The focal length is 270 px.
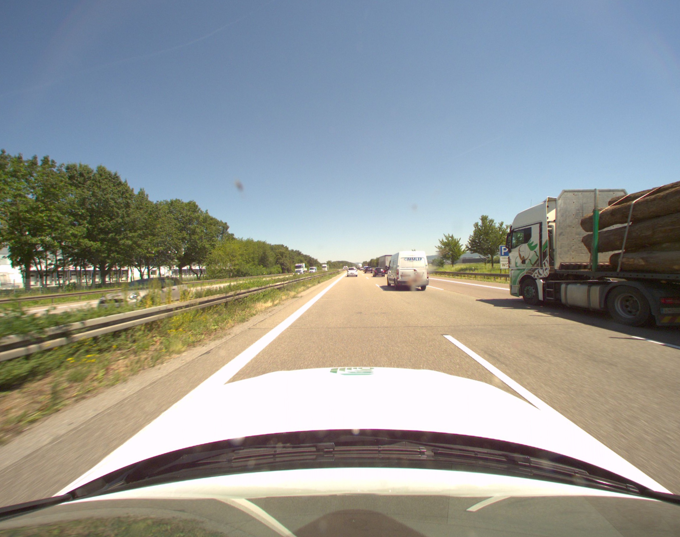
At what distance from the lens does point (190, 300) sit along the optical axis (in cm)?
731

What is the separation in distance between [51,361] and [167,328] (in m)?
2.43

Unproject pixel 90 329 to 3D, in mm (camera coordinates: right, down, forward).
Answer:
(-4127, 1007, 4640)

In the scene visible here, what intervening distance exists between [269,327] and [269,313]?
8.31 ft

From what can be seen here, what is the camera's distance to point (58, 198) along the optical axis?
117 ft

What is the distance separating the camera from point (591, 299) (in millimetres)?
7363

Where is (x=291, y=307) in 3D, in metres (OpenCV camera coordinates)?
(-1.82, 1.46, 10.28)

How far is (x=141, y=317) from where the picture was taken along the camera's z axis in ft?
18.6

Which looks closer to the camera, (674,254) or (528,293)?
(674,254)

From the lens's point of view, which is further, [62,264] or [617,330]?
[62,264]

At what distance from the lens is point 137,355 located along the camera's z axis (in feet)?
15.4

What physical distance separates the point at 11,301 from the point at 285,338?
405 cm

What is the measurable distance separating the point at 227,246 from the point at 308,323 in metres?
63.3

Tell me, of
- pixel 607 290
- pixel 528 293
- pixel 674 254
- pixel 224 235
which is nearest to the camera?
pixel 674 254

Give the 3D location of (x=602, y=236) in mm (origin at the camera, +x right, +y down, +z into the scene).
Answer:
(7699, -942, 7682)

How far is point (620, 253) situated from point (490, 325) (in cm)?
519

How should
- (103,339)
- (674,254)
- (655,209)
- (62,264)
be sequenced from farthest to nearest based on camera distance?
(62,264) > (655,209) > (674,254) > (103,339)

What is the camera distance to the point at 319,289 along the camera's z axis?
18616 mm

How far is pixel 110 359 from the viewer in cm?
445

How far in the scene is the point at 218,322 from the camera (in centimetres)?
759

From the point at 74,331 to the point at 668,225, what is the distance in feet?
38.2

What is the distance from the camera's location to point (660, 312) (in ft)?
19.0

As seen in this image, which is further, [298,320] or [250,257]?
[250,257]
